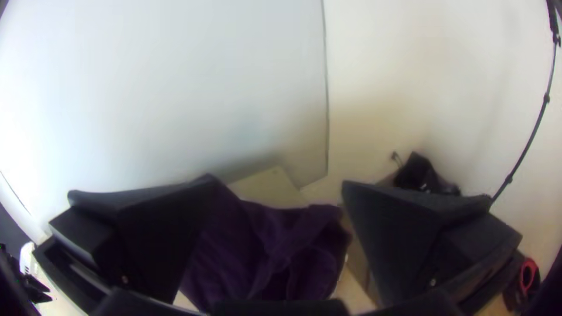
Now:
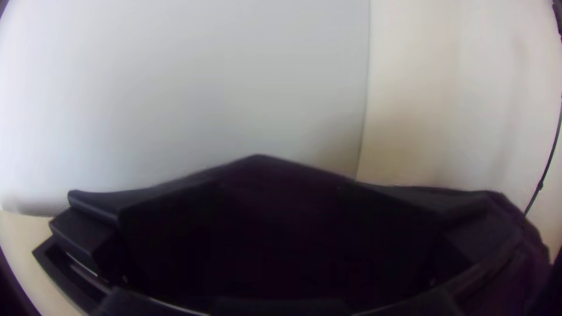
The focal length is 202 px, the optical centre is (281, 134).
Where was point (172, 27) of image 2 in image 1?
[147, 75]
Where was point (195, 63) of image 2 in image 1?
[172, 96]
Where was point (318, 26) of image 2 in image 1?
[266, 37]
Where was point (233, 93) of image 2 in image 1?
[206, 110]
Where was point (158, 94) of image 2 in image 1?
[153, 123]
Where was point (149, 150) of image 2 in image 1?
[157, 159]
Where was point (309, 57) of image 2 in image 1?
[262, 67]
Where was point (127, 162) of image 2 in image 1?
[144, 169]
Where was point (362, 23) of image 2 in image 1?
[313, 19]
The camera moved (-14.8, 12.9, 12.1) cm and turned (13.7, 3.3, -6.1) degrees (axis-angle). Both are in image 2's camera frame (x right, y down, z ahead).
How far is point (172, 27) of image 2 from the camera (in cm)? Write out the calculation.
Match in image 1: (147, 75)
Lens distortion: too large to triangulate
Depth ≈ 32.6 cm
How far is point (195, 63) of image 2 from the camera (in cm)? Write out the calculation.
Match in image 1: (172, 96)
Lens distortion: too large to triangulate
Depth ≈ 37.7 cm
